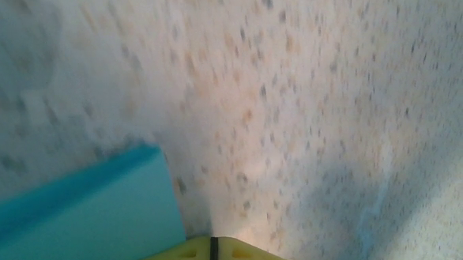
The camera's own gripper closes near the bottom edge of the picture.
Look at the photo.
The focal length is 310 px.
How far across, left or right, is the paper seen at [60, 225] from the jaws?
Left 3.0 centimetres.
